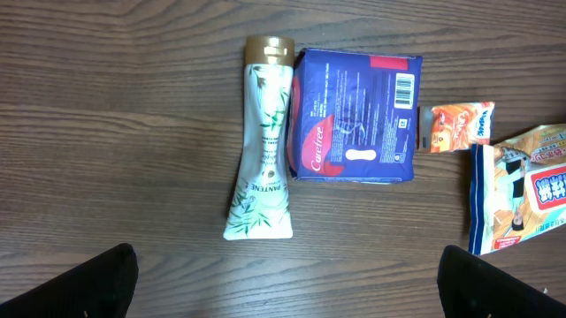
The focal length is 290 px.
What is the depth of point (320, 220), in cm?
34.0
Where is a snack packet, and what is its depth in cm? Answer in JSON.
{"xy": [517, 193], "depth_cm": 32.6}
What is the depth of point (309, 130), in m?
0.268
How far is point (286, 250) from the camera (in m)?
0.342
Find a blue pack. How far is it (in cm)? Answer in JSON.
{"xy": [352, 120], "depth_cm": 26.8}
